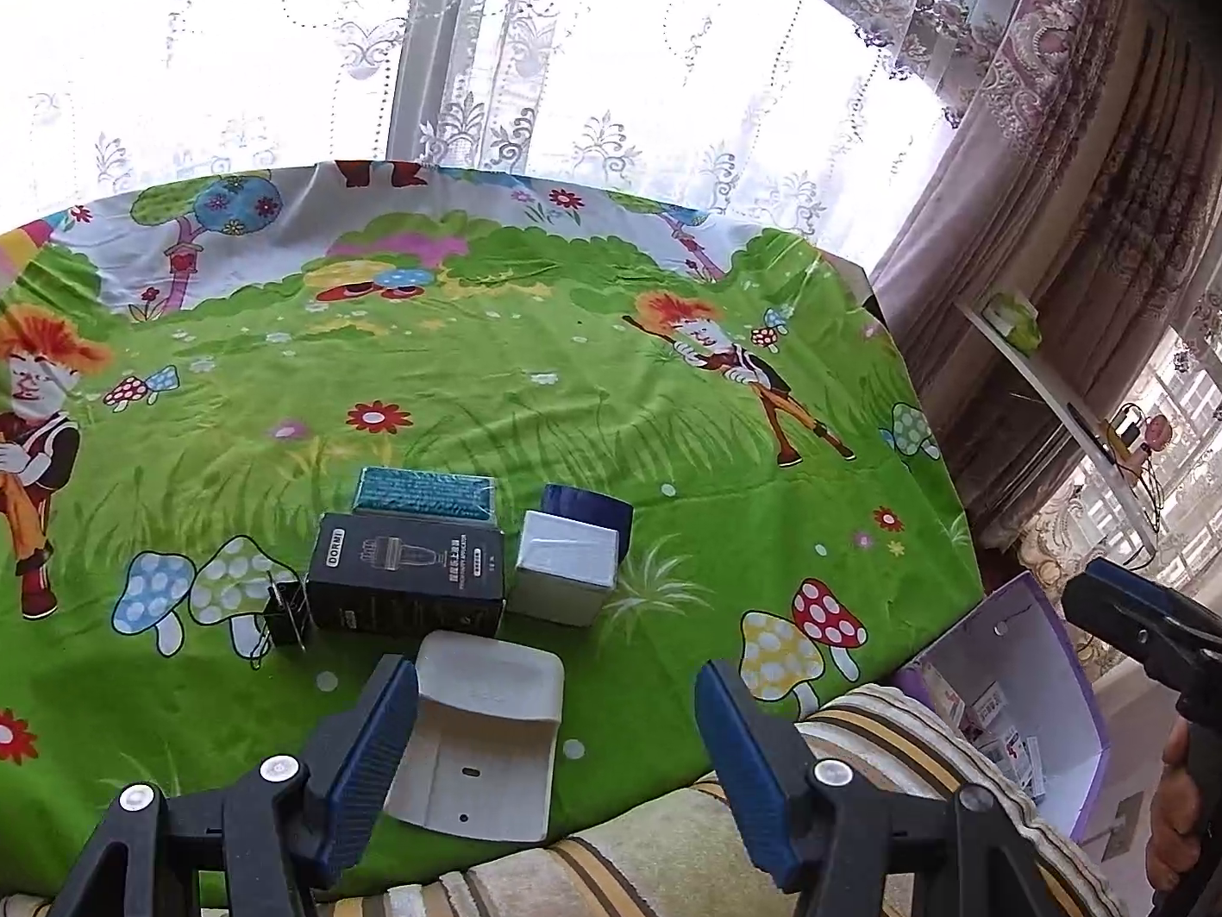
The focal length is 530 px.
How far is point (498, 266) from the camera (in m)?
0.49
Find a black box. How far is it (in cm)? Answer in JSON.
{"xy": [397, 575], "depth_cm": 21.1}
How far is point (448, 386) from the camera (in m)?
0.35
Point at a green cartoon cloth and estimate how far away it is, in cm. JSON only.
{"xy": [139, 392], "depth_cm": 28.5}
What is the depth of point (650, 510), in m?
0.32
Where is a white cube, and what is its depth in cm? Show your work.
Location: (565, 564)
Endpoints: (554, 621), (576, 520)
Size in pixels = sqrt((576 - 554)^2 + (621 - 520)^2) = 103 px
True size: about 4.9 cm
Distance = focal length * true size / size in pixels = 530 * 4.9 / 103 = 25.2 cm
